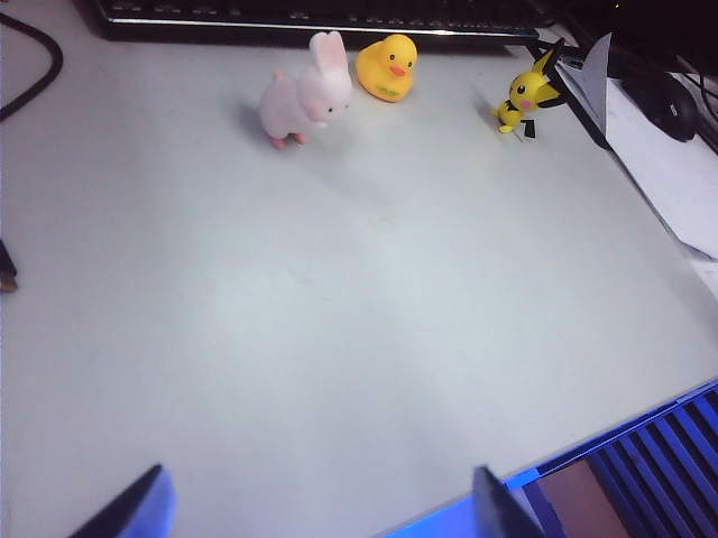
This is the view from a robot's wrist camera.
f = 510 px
Relative to the camera, is the surface at x=490, y=37 farther off than the surface at x=206, y=397?
A: Yes
B: No
-> A: Yes
between the surface at x=348, y=193 and the surface at x=631, y=195 which is further from camera
A: the surface at x=631, y=195
B: the surface at x=348, y=193
-> A: the surface at x=631, y=195
Compare the depth of the surface at x=5, y=52 and the surface at x=650, y=165. Which is farther?
A: the surface at x=5, y=52
B: the surface at x=650, y=165
-> B: the surface at x=650, y=165
Depth estimate for the surface at x=377, y=121, please.
A: 36 cm
B: 20 cm
C: 68 cm
D: 11 cm
-> A: 36 cm
